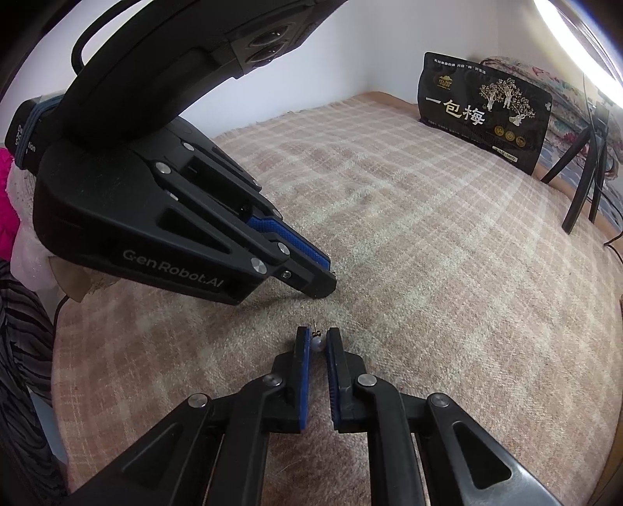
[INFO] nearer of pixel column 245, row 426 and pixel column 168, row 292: Pixel column 245, row 426.
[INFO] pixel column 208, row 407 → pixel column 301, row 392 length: 0.033 m.
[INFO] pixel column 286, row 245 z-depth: 0.111 m.
